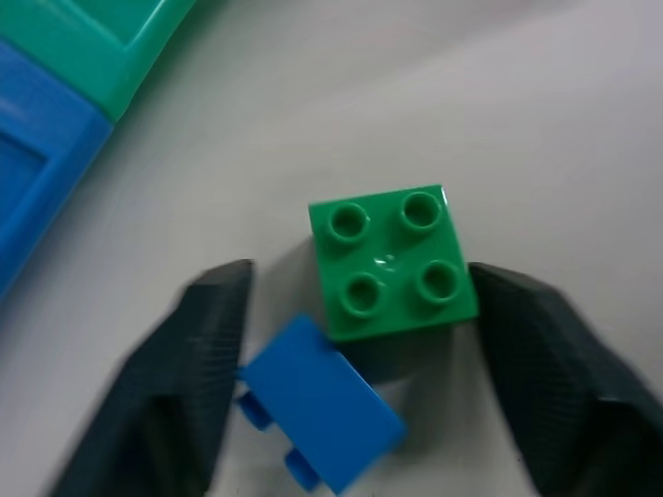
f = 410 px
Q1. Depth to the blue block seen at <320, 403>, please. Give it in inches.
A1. 3.4 inches.

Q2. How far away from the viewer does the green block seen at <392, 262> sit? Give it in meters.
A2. I'd say 0.090 meters.

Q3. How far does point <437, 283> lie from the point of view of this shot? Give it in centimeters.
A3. 9.0 centimeters from the camera.

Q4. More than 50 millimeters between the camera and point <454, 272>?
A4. Yes.

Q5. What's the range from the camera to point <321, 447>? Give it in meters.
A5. Estimated at 0.085 meters.

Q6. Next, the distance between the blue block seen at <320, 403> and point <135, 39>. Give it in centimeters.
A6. About 9.9 centimeters apart.

